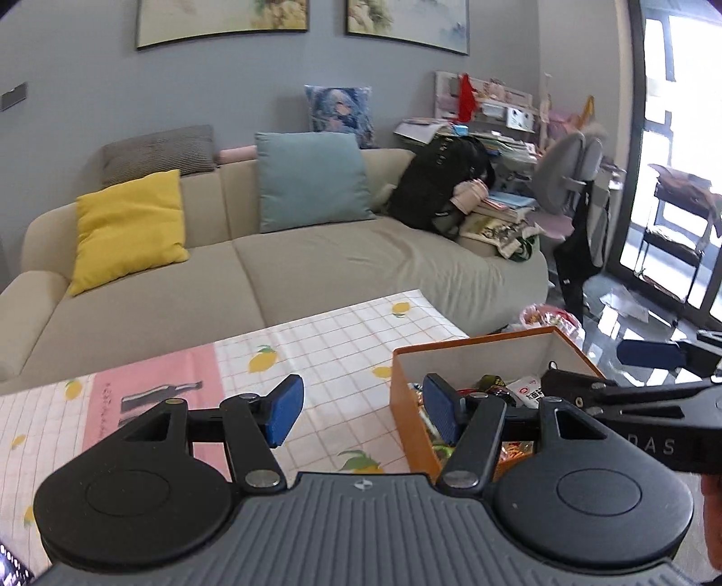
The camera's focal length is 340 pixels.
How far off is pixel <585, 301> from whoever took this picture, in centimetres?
Around 145.2 centimetres.

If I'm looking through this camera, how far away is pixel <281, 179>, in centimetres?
Maybe 117.6 centimetres.

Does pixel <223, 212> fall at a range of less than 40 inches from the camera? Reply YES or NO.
NO

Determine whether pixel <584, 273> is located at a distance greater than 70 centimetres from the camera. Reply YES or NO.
YES

